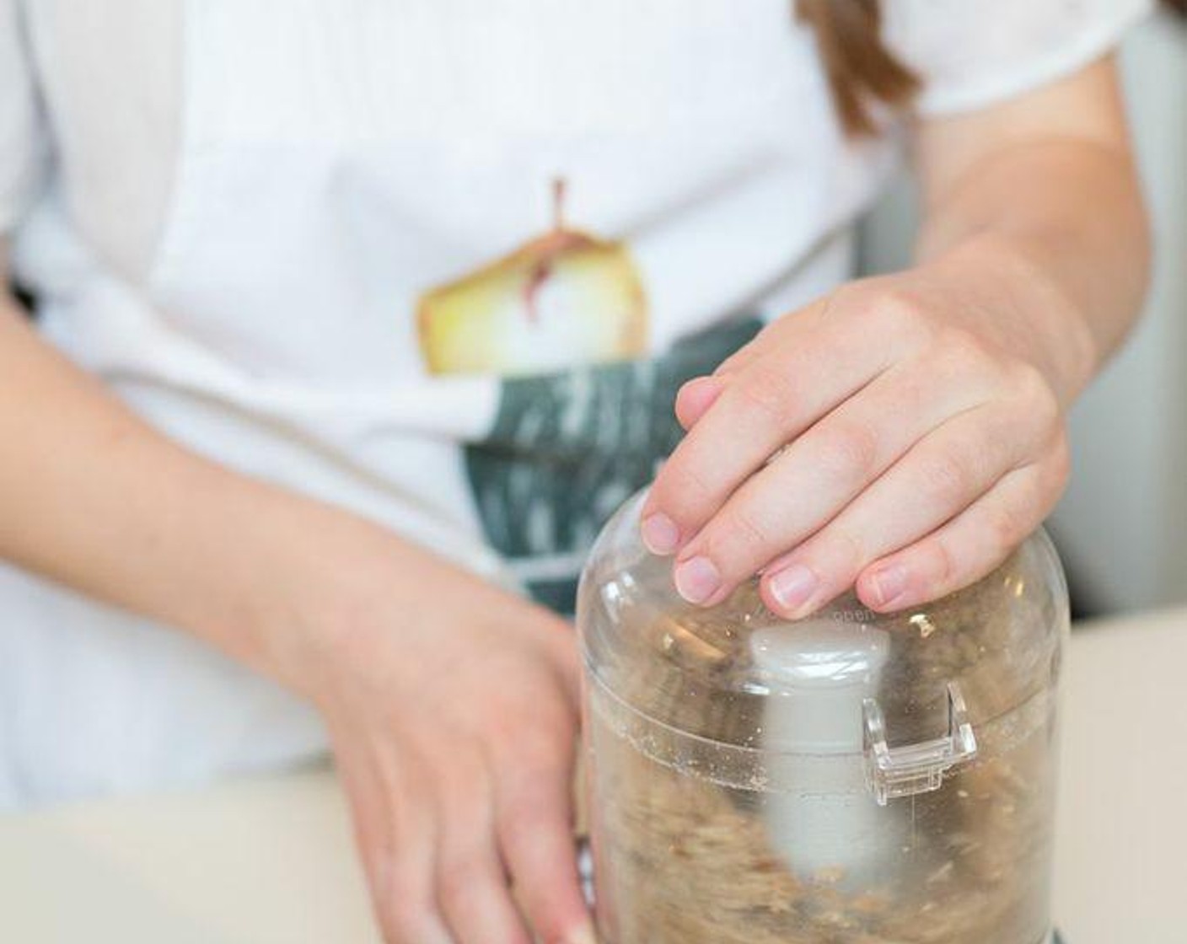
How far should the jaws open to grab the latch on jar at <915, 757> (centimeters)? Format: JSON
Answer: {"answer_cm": 2.9}
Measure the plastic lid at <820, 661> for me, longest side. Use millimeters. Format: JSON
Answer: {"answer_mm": 120}
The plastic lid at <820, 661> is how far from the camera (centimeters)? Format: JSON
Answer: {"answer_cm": 71.8}
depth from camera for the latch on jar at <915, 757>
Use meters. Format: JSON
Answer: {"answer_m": 0.717}
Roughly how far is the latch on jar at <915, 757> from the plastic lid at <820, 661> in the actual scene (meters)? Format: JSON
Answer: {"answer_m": 0.034}
